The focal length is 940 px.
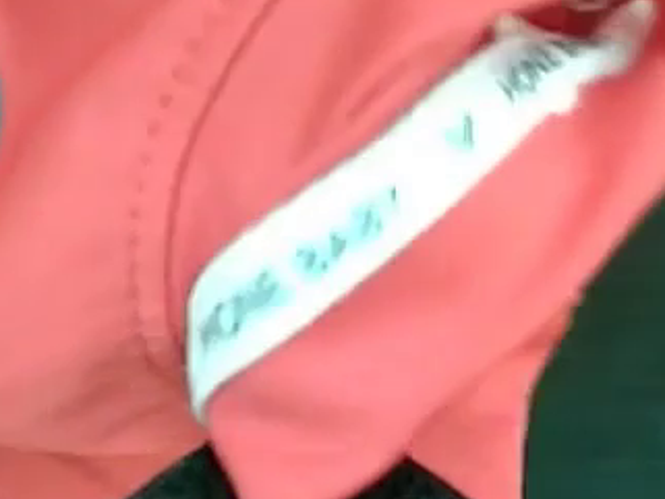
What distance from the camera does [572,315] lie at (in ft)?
0.55

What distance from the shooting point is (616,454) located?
172mm

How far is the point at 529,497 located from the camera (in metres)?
0.17

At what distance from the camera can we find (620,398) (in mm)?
170

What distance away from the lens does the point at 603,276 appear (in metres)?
0.17

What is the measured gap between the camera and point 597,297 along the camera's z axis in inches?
6.60

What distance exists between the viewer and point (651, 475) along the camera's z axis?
6.78 inches
